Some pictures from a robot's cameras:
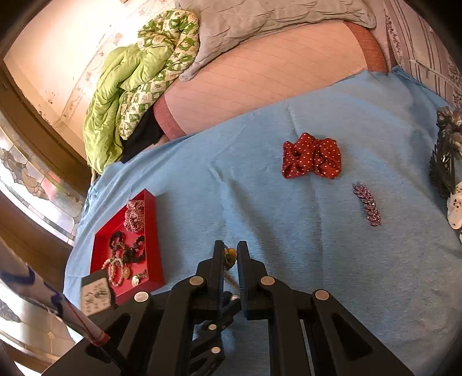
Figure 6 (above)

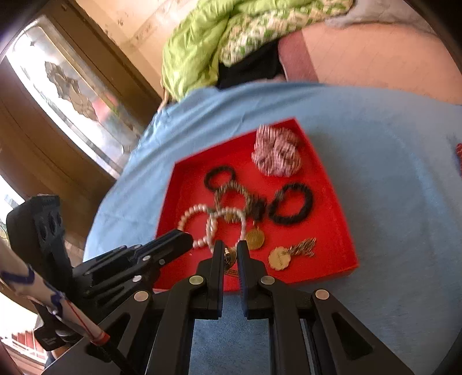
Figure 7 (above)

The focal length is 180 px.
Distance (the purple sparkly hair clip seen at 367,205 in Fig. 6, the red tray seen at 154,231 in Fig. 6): 0.355 m
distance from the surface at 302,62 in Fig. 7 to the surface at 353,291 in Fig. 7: 0.520 m
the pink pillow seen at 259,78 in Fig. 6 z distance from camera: 0.393 m
